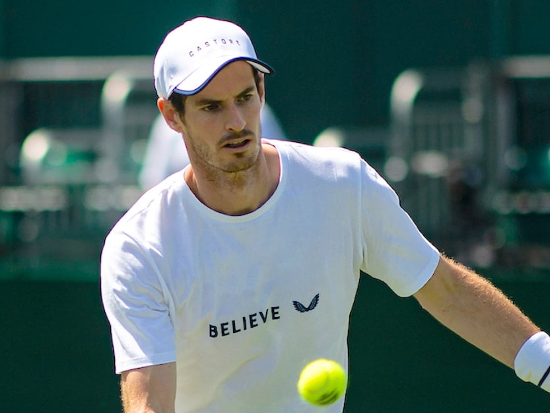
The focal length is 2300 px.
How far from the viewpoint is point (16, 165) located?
2171 cm

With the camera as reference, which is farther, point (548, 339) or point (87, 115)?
point (87, 115)

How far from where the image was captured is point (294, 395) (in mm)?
7109

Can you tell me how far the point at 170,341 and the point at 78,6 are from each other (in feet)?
56.6

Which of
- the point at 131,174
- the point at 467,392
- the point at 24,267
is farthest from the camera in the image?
the point at 131,174

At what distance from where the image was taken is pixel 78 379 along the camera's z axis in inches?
512

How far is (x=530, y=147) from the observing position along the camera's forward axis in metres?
19.6

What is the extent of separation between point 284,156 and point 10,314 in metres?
6.14

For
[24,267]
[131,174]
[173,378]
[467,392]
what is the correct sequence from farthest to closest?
[131,174] > [24,267] > [467,392] > [173,378]

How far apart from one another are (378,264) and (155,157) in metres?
7.29

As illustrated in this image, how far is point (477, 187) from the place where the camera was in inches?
691

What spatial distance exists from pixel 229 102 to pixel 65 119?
1577 cm

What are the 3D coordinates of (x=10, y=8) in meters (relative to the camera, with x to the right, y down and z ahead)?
(-2.72, -2.03, 23.73)

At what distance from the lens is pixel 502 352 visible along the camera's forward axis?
23.1 ft

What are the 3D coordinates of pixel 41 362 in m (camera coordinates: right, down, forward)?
(-1.32, 0.88, 13.07)

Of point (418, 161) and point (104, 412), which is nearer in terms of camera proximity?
point (104, 412)

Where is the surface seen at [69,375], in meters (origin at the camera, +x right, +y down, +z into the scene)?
(-1.16, 0.95, 13.00)

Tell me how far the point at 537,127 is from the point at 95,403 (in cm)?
770

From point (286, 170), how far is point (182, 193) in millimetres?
366

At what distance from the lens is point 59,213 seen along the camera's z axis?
64.8 feet

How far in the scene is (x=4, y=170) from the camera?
831 inches

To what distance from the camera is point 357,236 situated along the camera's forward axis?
7267 millimetres

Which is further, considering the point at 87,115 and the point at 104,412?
the point at 87,115
